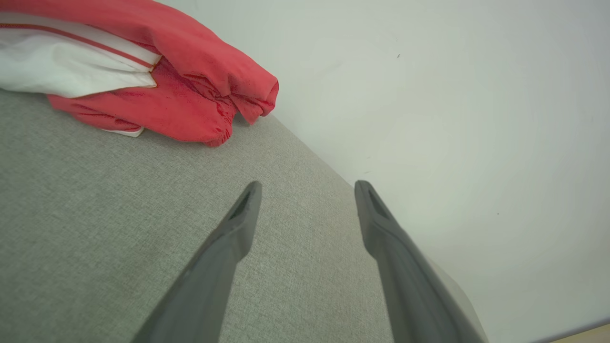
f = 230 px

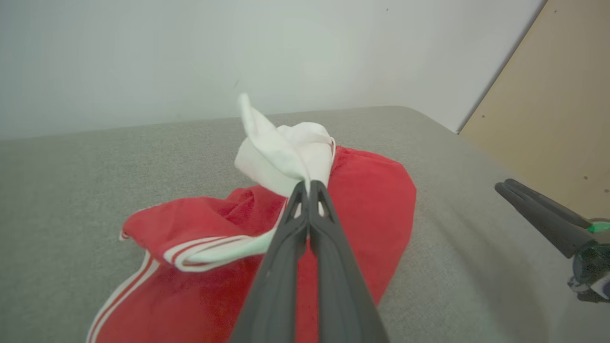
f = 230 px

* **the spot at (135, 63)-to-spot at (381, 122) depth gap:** 119 mm
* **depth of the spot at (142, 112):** 456 mm
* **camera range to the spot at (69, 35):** 331 mm
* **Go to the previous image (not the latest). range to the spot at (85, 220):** 145 mm
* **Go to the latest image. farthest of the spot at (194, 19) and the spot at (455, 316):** The spot at (194, 19)
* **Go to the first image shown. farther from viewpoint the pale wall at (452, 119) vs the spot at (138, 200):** The pale wall at (452, 119)
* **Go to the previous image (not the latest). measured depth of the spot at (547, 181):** 624 mm
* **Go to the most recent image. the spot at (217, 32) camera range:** 438 mm
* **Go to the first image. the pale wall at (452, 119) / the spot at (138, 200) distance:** 656 mm
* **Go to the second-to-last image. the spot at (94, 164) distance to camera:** 166 mm
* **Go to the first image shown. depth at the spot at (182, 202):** 196 mm
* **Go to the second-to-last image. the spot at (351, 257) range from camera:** 315 mm
